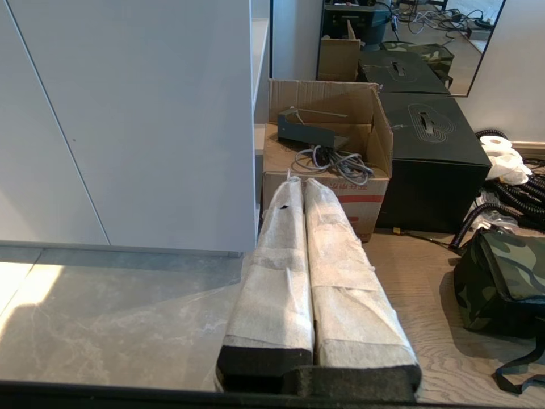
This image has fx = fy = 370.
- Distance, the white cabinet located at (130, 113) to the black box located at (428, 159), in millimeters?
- 690mm.
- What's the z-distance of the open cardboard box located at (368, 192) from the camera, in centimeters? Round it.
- 90cm.
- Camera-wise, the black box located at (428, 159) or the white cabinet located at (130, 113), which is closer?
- The white cabinet.
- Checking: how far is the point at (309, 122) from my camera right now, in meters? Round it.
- 1.05m.
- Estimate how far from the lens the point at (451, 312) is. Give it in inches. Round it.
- 34in.
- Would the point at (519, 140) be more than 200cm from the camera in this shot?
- No.
